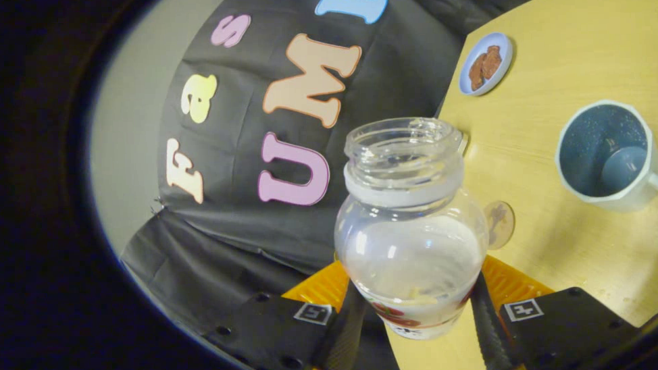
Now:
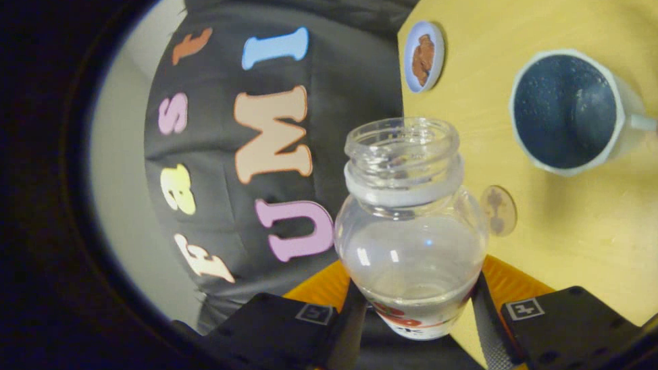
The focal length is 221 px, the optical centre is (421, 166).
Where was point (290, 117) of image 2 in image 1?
[336, 70]
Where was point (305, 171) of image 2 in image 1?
[328, 123]
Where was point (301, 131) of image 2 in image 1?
[341, 86]
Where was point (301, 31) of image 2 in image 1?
[381, 0]
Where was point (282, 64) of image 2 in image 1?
[351, 22]
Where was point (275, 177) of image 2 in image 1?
[297, 117]
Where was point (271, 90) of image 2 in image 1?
[330, 41]
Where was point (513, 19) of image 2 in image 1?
[584, 66]
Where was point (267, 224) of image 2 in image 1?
[267, 159]
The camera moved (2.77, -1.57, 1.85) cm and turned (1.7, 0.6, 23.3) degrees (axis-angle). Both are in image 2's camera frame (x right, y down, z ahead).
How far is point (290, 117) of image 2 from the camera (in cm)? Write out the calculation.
Same point in image 1: (336, 70)
Lens distortion: too large to triangulate
Depth ≈ 66.4 cm
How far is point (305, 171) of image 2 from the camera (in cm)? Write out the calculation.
Same point in image 1: (328, 123)
Lens distortion: too large to triangulate
Depth ≈ 71.1 cm
